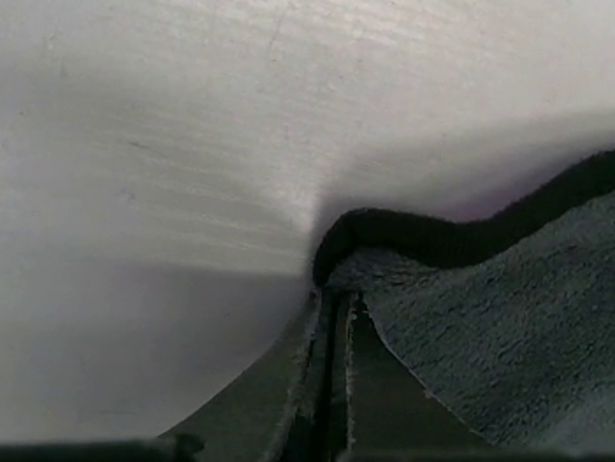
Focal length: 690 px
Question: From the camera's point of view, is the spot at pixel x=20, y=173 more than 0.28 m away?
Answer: No.

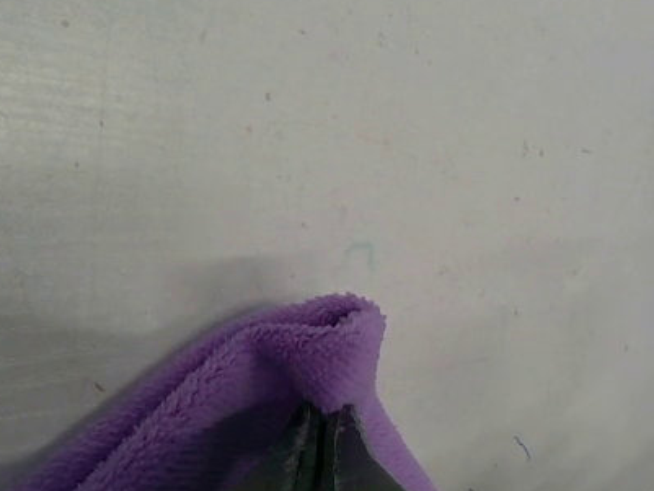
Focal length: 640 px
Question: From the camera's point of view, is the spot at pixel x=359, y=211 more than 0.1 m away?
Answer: Yes.

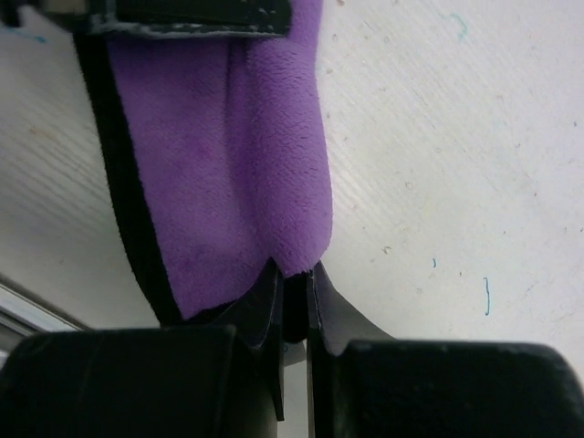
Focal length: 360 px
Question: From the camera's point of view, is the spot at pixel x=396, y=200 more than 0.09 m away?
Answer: Yes.

